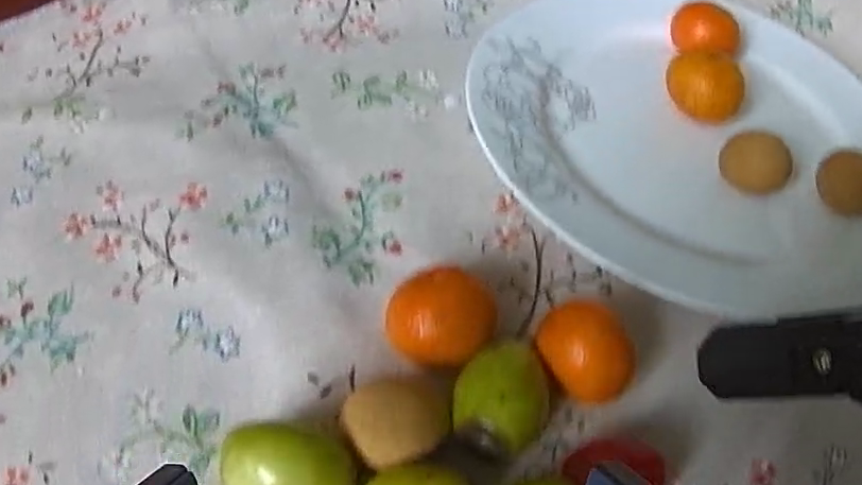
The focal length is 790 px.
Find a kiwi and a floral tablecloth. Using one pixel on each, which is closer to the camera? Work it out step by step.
Kiwi: pixel (396, 421), depth: about 21.1 cm
Floral tablecloth: pixel (97, 191), depth: about 28.5 cm
Compare the depths: 21.1 < 28.5
Closer to the camera: kiwi
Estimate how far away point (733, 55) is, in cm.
33.5
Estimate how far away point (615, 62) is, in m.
0.340
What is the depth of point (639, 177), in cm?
29.4
